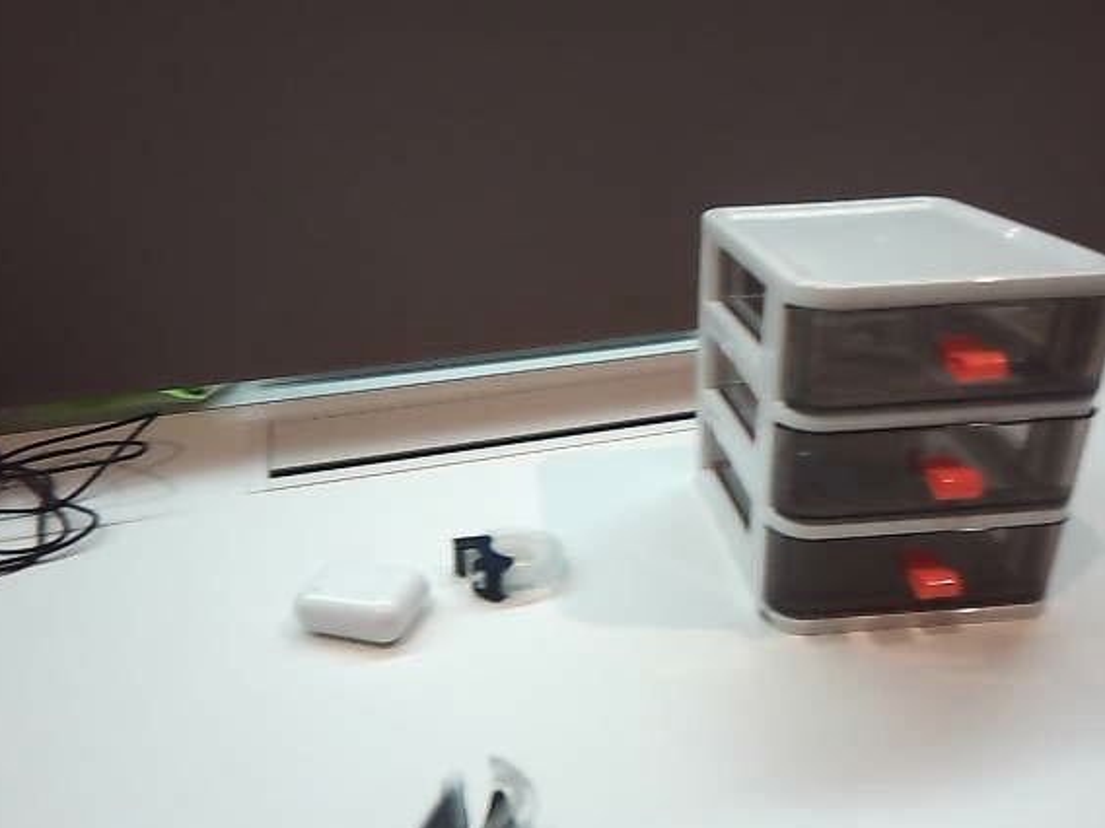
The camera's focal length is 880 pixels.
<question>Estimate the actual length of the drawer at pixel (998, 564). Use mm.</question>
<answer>119 millimetres</answer>
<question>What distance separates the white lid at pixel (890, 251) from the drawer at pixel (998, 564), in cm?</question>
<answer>14.1 centimetres</answer>
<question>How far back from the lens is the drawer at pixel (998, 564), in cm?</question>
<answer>38.0 centimetres</answer>
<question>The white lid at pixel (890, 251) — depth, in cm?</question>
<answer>37.1 centimetres</answer>
